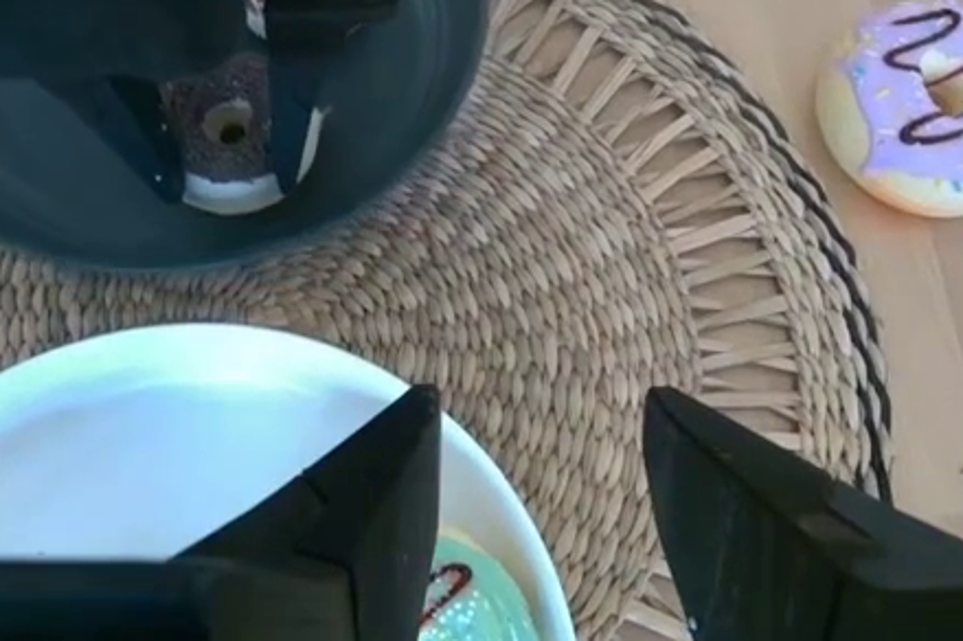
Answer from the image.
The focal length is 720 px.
### Is the white plate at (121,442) left or right of the robot hand?
Going by the photo, left.

### By how much should the gripper move forward to bring its tips level with the sprinkled donut at (939,110)?
Estimated 0.160m.

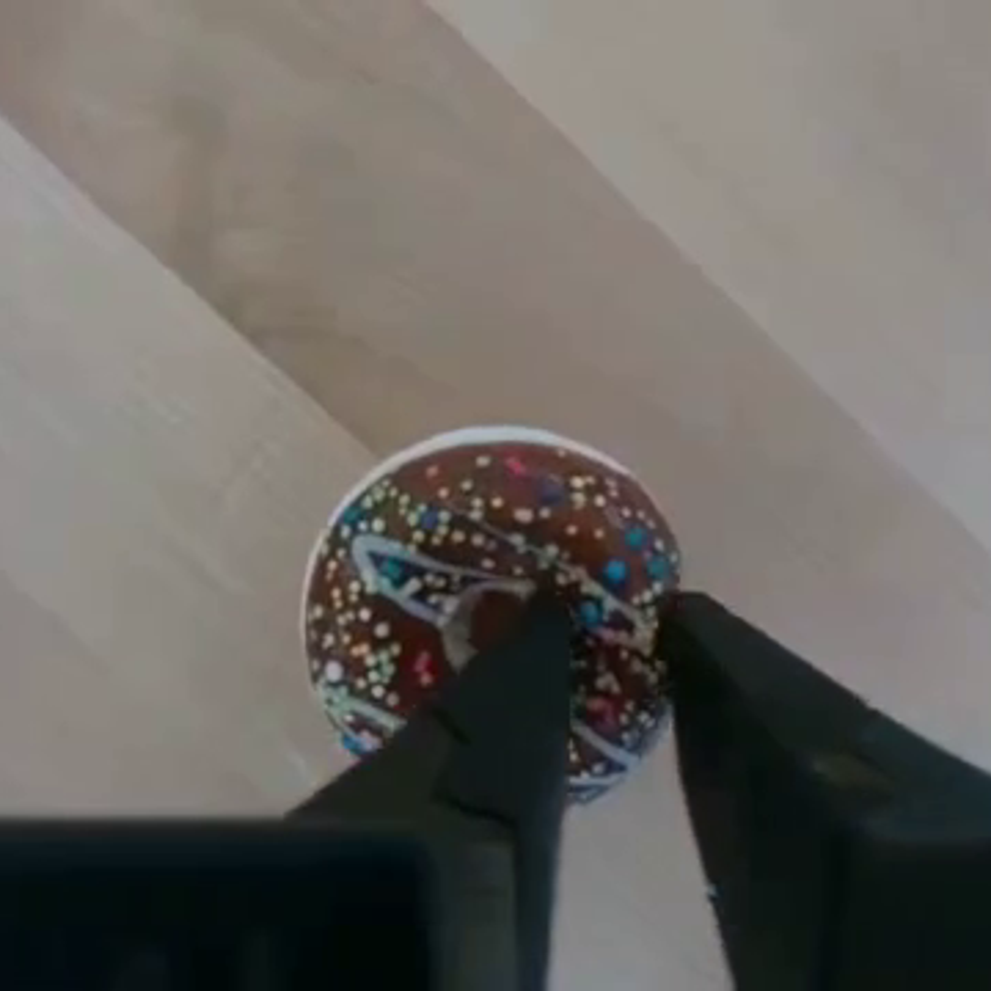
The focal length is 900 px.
### Is the mini donut left or right of the robot hand?
Going by the photo, left.

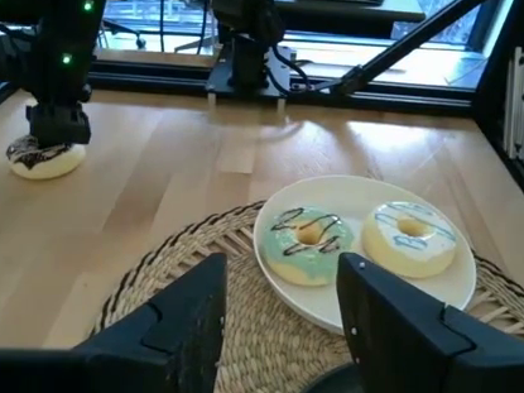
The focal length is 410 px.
### Is the cream donut at (408,234) left or right of the robot hand?
Going by the photo, right.

